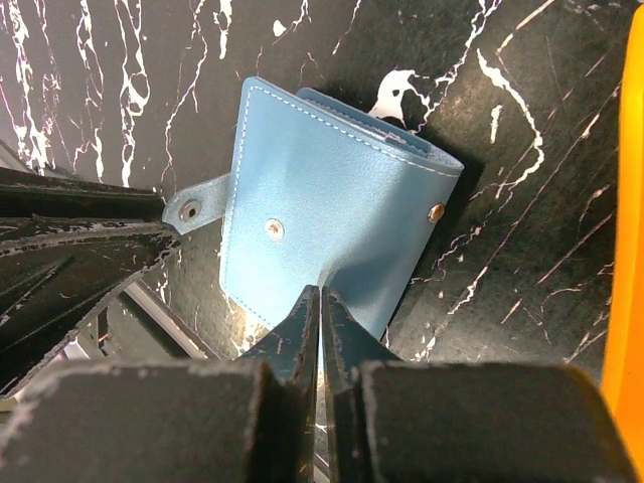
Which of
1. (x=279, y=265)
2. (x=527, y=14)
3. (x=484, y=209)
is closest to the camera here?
(x=527, y=14)

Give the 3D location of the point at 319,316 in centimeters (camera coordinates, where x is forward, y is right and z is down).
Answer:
(11.5, -0.2, 2.1)

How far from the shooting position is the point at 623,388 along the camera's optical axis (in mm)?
89

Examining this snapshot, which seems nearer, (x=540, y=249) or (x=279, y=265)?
(x=540, y=249)

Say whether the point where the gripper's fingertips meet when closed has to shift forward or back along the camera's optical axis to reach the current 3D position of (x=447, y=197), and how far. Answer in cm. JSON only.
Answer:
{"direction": "back", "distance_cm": 2.5}

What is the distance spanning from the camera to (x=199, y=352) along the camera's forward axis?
27.1 centimetres

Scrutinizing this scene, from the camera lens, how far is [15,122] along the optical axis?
0.335 metres

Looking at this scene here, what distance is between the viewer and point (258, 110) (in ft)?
0.454

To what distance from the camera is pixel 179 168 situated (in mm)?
219

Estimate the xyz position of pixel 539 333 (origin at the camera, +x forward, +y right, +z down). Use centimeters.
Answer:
(13.0, 7.1, 2.9)

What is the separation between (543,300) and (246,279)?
0.118 meters

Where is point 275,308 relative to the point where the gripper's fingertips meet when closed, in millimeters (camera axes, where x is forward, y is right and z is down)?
(24, -20, 8)

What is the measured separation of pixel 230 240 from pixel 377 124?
0.269ft

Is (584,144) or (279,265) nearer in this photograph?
(584,144)

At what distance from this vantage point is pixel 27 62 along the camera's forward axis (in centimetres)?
28.8

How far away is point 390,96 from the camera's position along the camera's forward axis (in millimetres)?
135

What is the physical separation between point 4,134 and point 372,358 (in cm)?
43.4

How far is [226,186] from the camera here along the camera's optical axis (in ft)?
0.529

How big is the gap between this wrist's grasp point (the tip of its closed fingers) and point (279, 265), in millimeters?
24

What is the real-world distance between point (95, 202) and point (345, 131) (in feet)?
0.278

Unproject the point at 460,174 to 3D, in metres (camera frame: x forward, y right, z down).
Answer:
(0.130, 0.044, -0.023)

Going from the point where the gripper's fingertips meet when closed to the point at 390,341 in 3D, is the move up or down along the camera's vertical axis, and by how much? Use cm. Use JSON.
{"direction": "down", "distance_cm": 2.2}

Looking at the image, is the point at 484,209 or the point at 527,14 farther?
the point at 484,209

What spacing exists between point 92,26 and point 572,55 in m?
0.248

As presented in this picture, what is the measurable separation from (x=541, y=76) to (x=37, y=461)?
0.130 m

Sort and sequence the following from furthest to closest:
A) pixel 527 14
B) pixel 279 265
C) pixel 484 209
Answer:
pixel 279 265 > pixel 484 209 > pixel 527 14

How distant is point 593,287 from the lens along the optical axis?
0.117m
